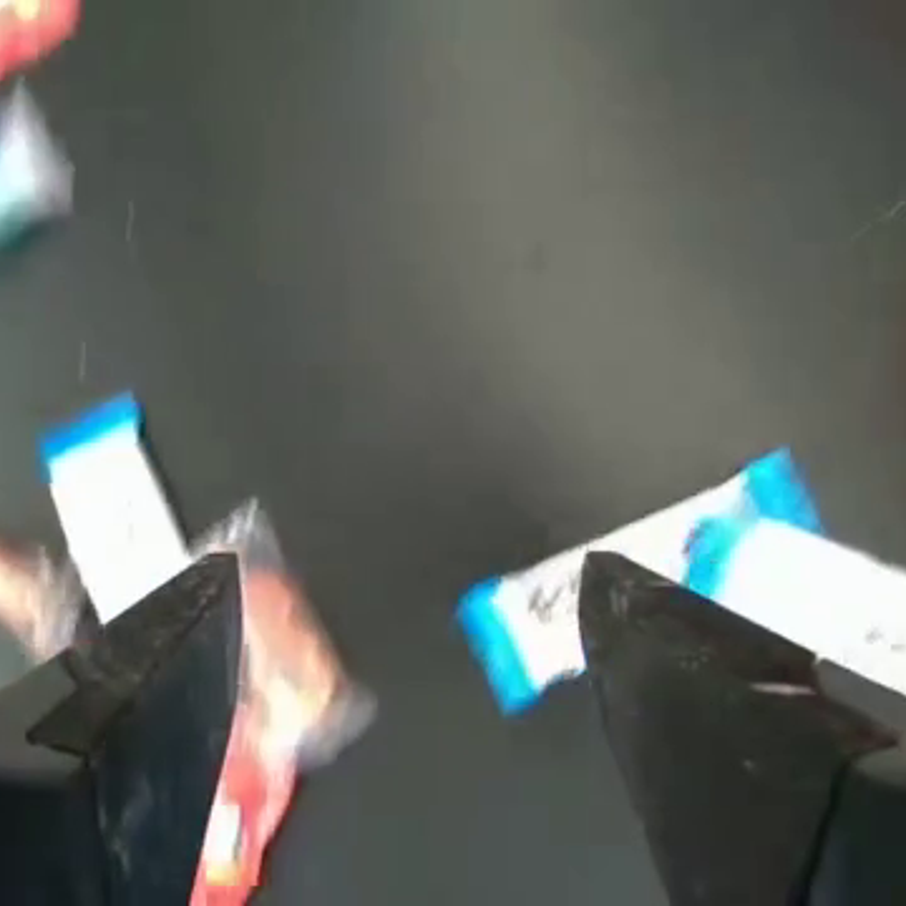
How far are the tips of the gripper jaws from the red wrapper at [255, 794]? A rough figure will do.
0.16 m

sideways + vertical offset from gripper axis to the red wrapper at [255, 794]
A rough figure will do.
0.04 m left / 0.13 m down

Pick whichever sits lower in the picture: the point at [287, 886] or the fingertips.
the point at [287, 886]

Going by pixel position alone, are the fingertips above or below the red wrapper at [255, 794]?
above

